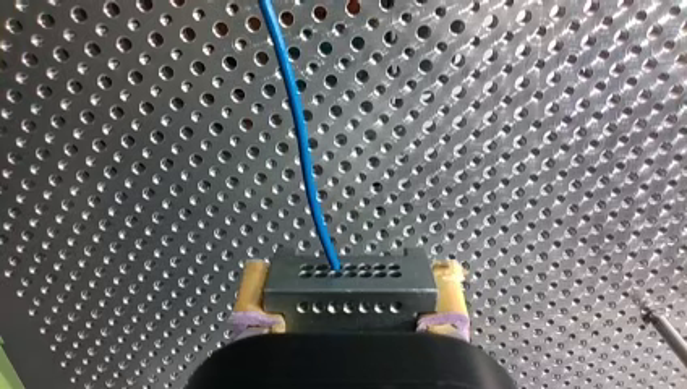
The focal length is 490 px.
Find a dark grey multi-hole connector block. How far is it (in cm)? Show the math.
Pixel: (373, 295)
Edges: (264, 290), (436, 290)
Apparent size = 436 - 264 = 172 px
Physical size ~ 3.9 cm
Depth = focal length * physical size / apparent size = 490 * 3.9 / 172 = 11.1 cm
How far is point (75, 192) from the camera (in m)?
0.348
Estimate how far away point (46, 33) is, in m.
0.292
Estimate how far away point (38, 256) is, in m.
0.374
